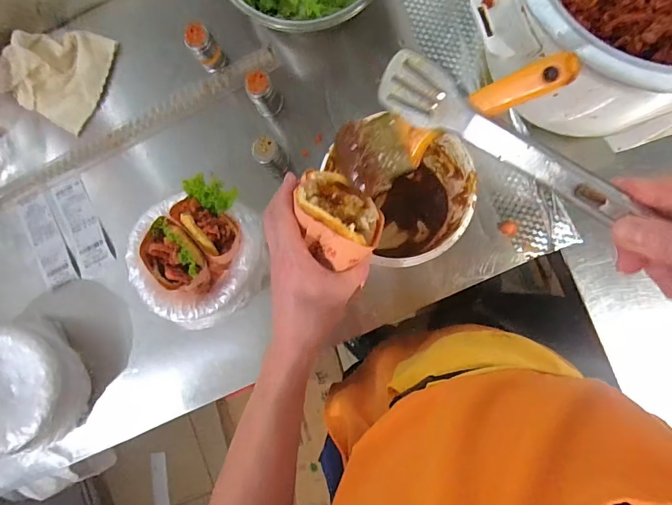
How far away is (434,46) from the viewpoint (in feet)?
2.164

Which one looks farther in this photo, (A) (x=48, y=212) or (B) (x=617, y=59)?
(A) (x=48, y=212)

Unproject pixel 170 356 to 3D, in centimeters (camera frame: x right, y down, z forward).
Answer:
(-27.2, 17.1, 68.2)

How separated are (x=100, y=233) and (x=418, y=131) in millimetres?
589

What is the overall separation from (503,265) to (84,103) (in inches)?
28.70

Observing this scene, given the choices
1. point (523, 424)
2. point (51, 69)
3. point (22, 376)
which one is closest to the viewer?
point (523, 424)

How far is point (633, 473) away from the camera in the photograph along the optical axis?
221 millimetres

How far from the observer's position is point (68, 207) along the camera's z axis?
27.20 inches

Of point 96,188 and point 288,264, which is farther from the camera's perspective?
point 96,188

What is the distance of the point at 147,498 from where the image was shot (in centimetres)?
146.9

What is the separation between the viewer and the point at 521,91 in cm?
26.9

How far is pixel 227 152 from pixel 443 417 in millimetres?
501

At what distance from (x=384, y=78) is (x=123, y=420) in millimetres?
685

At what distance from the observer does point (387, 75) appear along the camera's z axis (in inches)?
12.14

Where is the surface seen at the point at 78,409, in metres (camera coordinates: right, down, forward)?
(-0.403, 0.244, 0.648)

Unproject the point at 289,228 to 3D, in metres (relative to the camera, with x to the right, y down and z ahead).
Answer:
(-0.044, -0.023, 0.392)

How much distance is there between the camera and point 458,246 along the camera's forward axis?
63.4cm

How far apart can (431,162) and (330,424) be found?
15.33 inches

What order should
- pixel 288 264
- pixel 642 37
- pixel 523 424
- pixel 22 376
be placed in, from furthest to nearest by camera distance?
pixel 22 376 → pixel 642 37 → pixel 288 264 → pixel 523 424

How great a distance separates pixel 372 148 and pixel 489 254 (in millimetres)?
373

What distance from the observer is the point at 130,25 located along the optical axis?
68.5 centimetres

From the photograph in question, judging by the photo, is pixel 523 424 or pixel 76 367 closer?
pixel 523 424

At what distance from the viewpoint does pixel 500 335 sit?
54.1 centimetres
